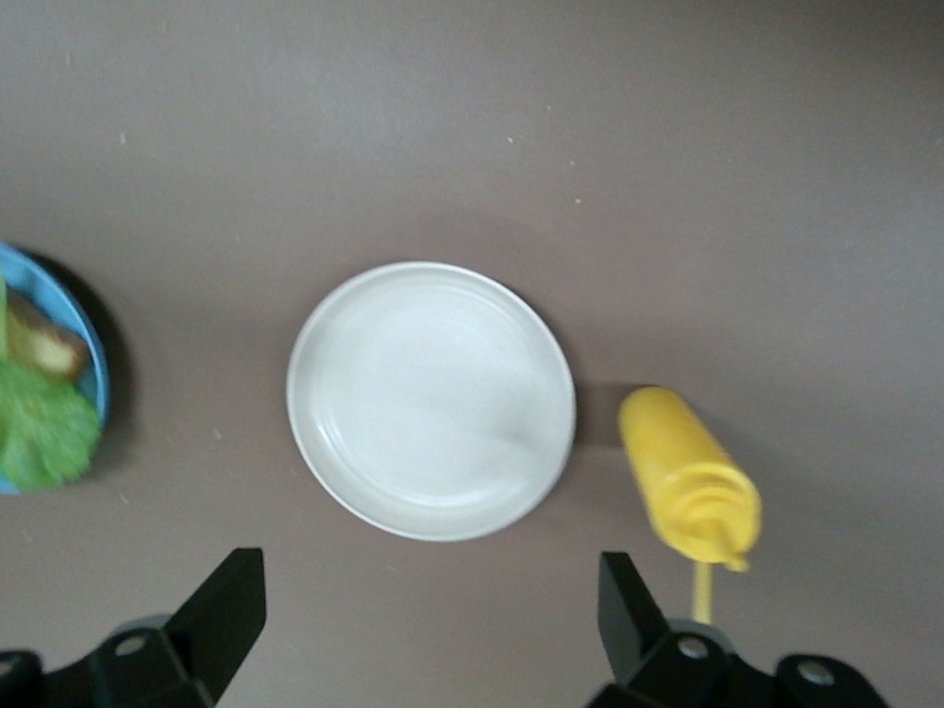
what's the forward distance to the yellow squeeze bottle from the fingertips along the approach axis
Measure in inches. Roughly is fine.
Something like 3 in.
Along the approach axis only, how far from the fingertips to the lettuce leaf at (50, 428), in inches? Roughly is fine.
That'd be 10 in.
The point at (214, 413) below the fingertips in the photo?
No.
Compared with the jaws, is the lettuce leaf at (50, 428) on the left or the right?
I'm going with left.
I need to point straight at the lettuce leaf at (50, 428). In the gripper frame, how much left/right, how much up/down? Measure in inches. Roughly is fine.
Shift 12 in left and 1 in down.
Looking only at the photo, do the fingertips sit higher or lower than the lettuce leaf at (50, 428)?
In the photo, the fingertips appear lower than the lettuce leaf at (50, 428).
